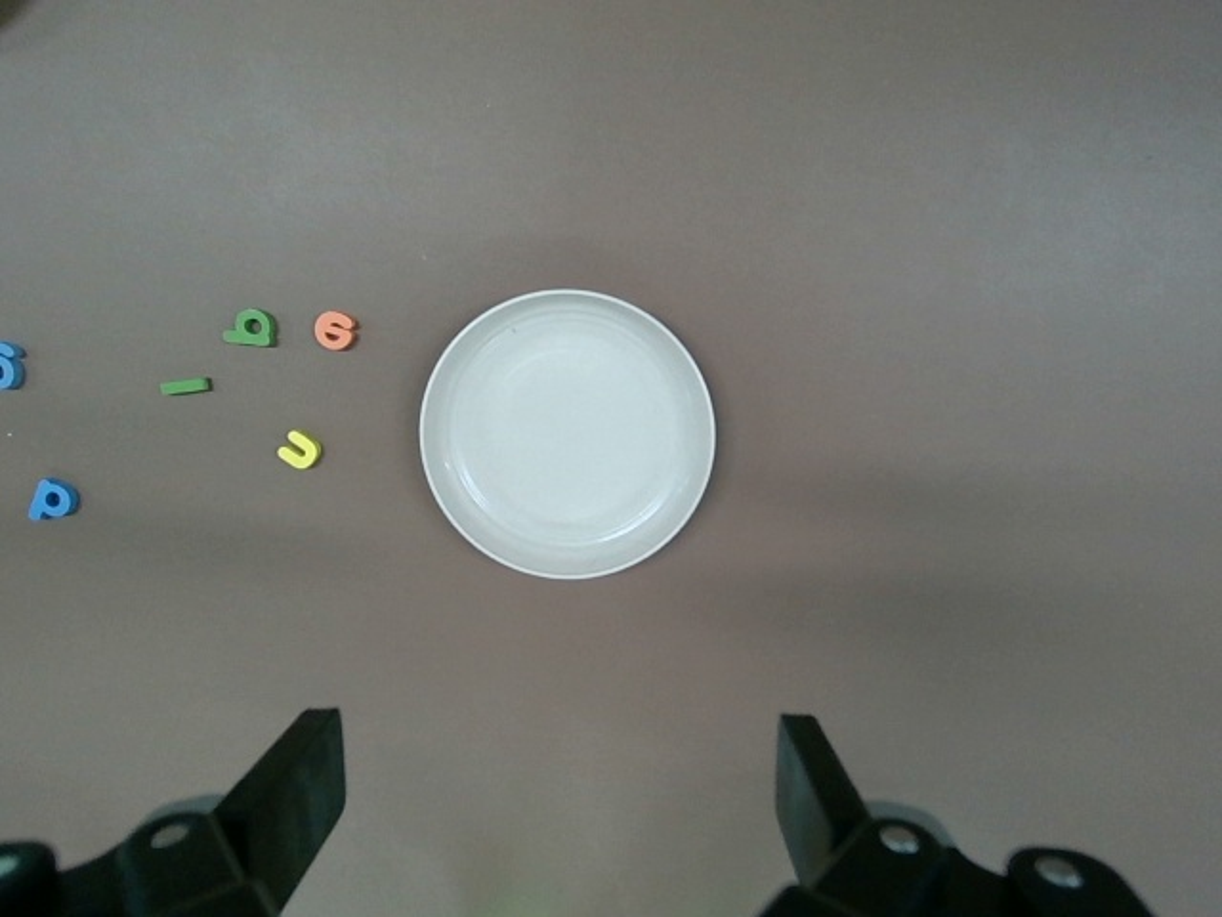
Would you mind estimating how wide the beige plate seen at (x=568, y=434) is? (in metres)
around 0.201 meters
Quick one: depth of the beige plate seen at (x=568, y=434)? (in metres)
around 0.521 meters
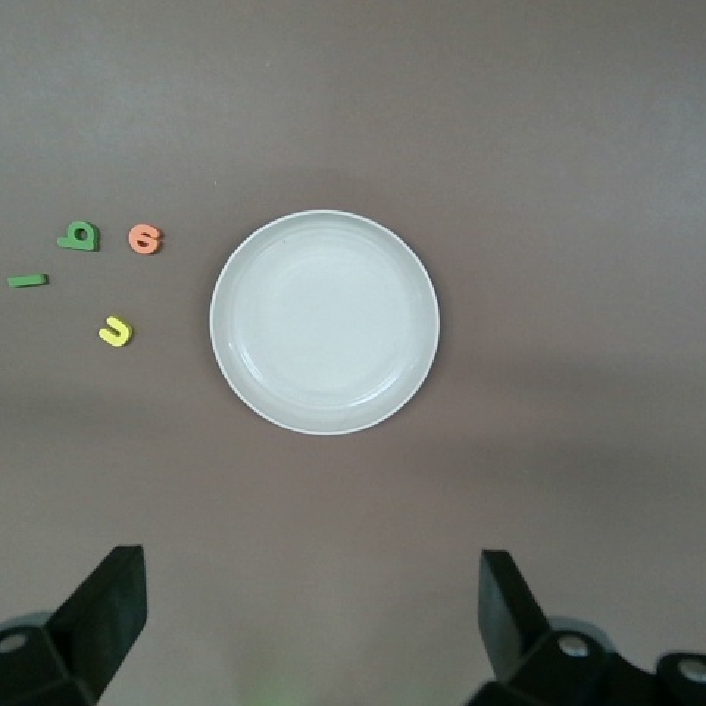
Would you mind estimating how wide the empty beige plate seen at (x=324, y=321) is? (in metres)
around 0.200 meters
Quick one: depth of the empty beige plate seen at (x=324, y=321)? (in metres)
around 0.516 meters
